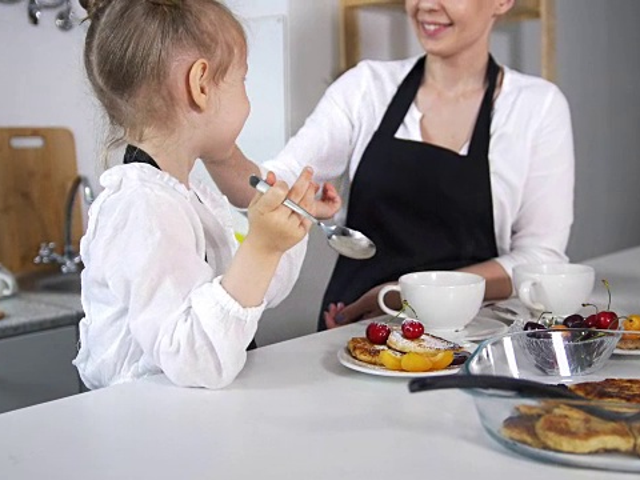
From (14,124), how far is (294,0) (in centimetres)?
77

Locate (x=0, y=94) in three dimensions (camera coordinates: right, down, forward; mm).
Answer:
(-790, -361, 2377)

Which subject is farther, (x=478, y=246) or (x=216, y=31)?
(x=478, y=246)

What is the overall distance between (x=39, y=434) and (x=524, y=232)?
1.11m

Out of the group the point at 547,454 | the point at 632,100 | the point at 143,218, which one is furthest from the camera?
the point at 632,100

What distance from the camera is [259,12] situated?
2351 mm

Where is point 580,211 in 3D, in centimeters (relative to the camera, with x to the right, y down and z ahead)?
(99, -11, 357)

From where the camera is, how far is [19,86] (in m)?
2.41

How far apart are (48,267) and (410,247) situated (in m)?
1.11

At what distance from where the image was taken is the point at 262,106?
2343mm

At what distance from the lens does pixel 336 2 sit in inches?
95.4

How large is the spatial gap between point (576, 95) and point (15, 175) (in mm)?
2061

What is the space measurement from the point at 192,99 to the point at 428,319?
1.30 feet

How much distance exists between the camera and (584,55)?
353cm

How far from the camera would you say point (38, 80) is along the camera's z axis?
2443mm

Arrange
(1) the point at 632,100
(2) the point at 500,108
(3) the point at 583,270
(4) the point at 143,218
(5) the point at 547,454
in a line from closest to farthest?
(5) the point at 547,454 → (4) the point at 143,218 → (3) the point at 583,270 → (2) the point at 500,108 → (1) the point at 632,100

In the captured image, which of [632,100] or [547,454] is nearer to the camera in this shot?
[547,454]

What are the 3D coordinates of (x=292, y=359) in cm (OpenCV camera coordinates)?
(-3, 14, 111)

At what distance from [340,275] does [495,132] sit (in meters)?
0.41

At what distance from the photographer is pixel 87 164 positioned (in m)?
2.52

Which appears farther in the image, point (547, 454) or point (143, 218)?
point (143, 218)

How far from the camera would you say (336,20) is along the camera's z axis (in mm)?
2433

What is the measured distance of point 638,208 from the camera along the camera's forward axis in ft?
13.1
